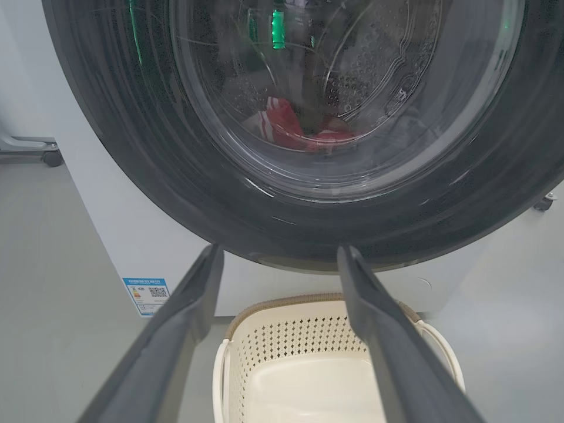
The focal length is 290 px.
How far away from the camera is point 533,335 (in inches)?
21.05

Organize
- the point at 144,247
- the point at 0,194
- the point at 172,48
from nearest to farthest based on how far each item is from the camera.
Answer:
the point at 172,48
the point at 144,247
the point at 0,194

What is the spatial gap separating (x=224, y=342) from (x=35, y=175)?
35.04 inches

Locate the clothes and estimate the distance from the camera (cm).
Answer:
(292, 129), 37.6 cm

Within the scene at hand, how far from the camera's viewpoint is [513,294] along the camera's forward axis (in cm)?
60.8

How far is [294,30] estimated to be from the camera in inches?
11.85

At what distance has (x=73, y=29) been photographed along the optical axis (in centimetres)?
19.8

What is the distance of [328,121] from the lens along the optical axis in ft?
1.206

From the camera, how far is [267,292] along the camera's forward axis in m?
0.467

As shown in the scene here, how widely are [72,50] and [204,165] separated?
14.2cm

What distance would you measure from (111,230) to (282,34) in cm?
32.0

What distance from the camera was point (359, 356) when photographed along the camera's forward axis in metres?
0.474

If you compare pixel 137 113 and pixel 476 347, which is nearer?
pixel 137 113

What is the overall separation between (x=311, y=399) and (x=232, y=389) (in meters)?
0.143

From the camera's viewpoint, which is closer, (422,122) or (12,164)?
(422,122)

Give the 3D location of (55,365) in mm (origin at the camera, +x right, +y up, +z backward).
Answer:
(-368, -250, -456)

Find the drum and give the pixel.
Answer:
[374, 77]

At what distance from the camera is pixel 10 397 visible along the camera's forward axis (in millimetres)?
414

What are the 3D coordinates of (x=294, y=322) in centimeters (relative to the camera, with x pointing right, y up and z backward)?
(1.9, -16.7, -43.1)
